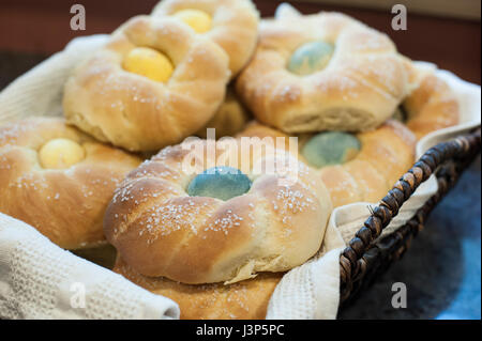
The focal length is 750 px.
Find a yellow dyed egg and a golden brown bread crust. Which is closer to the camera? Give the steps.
Yellow dyed egg: pixel (148, 63), depth ≈ 63.9 cm
Golden brown bread crust: pixel (215, 222), depth ≈ 50.1 cm
Depths: 50.1 < 63.9
Answer: golden brown bread crust
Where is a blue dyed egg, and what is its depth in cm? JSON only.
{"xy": [220, 183], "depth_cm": 53.4}
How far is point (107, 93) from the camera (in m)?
0.614
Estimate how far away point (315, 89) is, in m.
0.626
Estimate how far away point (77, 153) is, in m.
0.623
